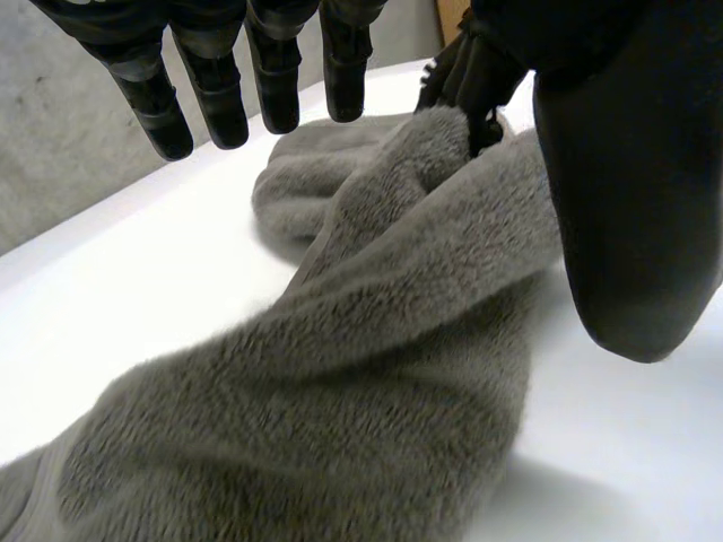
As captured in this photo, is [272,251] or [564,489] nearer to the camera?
[564,489]

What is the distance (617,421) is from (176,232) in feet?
1.314

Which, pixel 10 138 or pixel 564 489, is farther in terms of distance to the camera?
pixel 10 138

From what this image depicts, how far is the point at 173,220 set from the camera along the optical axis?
467mm

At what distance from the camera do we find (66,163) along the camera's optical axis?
0.610 metres

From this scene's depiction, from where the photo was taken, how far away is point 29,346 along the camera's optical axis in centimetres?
32.4

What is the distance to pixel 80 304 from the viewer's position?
0.360 meters

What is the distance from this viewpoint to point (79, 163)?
2.045 ft

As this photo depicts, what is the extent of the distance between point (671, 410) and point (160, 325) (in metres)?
0.279

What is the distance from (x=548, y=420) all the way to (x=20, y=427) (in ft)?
0.898

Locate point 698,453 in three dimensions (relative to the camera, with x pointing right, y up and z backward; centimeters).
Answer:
(10.5, -5.6, -13.7)

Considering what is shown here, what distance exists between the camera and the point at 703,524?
12.2 centimetres

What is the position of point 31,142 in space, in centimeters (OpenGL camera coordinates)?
(-43.5, 17.3, -57.6)

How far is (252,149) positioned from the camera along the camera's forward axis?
629 mm

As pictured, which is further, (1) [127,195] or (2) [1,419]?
(1) [127,195]

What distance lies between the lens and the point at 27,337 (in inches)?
13.29

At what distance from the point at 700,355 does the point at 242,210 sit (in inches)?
14.72

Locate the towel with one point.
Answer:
(373,374)
